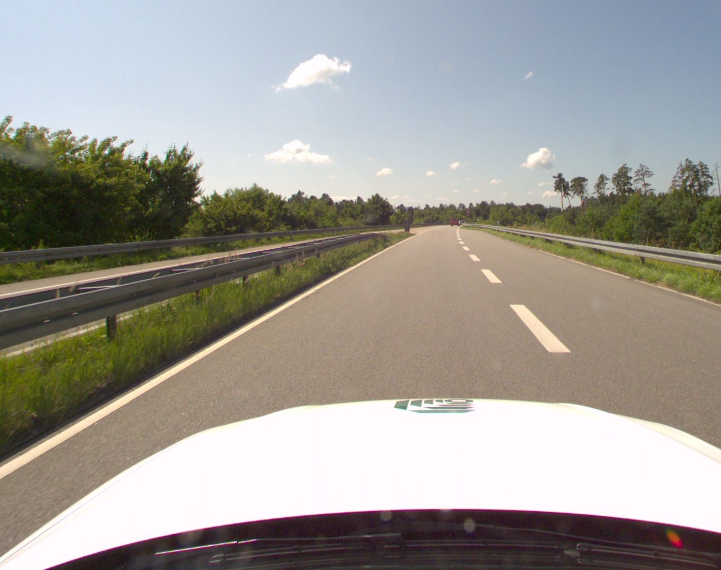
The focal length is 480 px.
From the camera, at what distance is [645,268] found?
11746 millimetres

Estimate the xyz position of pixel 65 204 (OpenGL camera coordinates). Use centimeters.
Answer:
(-1064, 303, -1922)

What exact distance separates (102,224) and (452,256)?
14.0m

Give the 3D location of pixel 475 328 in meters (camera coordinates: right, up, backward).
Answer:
(1.63, -0.59, -6.68)

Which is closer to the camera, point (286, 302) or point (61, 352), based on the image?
point (61, 352)

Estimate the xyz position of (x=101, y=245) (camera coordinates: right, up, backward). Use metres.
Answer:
(-10.05, 1.67, -20.78)

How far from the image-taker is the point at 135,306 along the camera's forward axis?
19.6 feet

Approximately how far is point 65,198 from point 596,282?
18.3 meters

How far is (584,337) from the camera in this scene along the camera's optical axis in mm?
6009

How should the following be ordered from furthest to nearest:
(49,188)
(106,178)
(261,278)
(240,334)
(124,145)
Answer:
(124,145) → (106,178) → (49,188) → (261,278) → (240,334)

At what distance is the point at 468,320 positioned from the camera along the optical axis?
723 centimetres

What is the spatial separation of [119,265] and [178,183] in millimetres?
10366

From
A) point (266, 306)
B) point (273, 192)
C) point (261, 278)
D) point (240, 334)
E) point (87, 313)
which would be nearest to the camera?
point (87, 313)

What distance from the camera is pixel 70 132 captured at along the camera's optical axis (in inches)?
796

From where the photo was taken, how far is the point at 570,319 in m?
7.04

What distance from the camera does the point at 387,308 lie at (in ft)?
27.6

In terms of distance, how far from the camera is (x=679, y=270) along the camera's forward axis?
11851 mm

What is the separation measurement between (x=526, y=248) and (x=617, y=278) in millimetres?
12641

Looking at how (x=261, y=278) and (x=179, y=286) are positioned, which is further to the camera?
(x=261, y=278)

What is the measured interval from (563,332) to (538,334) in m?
0.32

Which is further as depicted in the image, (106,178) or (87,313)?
(106,178)

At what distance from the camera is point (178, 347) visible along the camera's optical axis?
599 cm

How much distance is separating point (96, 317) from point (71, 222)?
16.6m
